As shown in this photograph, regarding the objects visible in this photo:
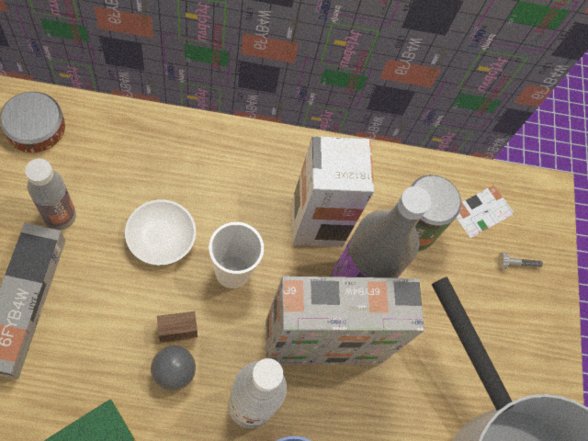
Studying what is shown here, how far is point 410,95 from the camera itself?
1322mm

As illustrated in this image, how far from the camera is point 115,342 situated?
908 millimetres

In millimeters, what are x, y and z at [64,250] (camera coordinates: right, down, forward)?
(-312, 41, 946)

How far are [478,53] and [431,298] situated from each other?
0.46 metres

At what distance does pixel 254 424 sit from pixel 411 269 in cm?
32.2

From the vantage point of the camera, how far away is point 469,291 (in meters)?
1.00

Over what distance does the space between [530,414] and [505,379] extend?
0.179 ft

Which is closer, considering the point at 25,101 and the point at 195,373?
the point at 195,373

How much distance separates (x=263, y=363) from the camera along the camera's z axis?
27.25 inches

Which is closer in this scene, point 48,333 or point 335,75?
point 48,333

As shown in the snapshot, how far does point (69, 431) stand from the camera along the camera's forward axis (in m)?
0.83

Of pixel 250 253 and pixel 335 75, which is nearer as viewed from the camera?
pixel 250 253

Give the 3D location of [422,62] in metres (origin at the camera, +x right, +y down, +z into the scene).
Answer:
(0.226, -0.280, 1.225)

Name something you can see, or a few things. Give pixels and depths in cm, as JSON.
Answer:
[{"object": "can", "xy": [32, 121], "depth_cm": 97.3}, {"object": "bowl", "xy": [160, 231], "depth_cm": 96.9}]

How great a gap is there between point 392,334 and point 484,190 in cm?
38.5

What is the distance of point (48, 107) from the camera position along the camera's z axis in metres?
0.98

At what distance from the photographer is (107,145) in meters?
1.01

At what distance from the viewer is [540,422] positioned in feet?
3.08
